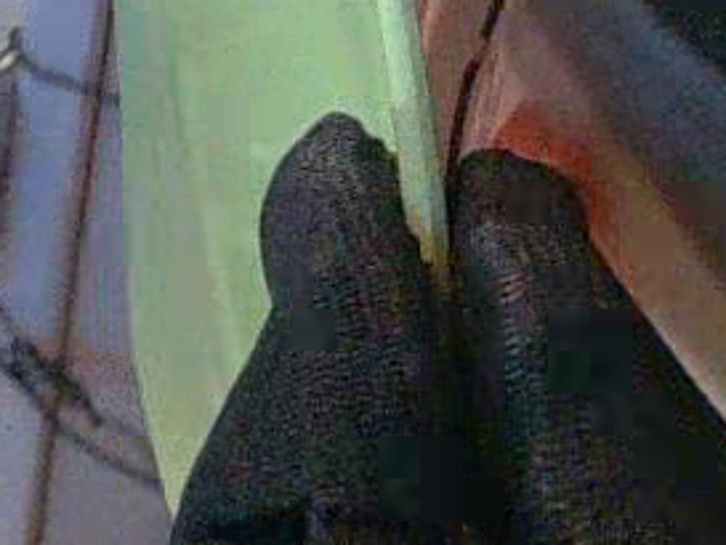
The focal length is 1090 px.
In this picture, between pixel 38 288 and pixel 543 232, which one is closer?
pixel 543 232

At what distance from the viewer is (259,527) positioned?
63mm

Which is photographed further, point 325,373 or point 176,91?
point 176,91

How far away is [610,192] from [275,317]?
0.254 m

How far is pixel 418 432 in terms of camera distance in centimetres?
6.7

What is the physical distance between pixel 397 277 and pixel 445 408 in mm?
11

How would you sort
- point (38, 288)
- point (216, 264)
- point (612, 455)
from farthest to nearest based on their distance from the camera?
point (38, 288) > point (216, 264) > point (612, 455)

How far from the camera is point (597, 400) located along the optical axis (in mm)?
66

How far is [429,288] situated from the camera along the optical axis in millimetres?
80

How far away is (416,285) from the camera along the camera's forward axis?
0.255 ft

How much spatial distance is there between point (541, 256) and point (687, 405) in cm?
1.4

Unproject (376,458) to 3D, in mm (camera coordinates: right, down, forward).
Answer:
(1, 11, 64)

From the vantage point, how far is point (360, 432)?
0.065 metres

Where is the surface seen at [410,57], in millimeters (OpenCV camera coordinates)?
(4, -18, 90)

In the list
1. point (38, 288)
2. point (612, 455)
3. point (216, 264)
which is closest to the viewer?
point (612, 455)

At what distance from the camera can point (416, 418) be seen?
2.65 inches

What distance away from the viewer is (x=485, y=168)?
0.293 ft

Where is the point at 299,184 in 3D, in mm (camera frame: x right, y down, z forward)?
(-5, -7, 88)

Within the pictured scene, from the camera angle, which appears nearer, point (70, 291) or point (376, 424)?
point (376, 424)

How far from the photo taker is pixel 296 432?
0.066 meters

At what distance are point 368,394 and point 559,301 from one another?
15mm
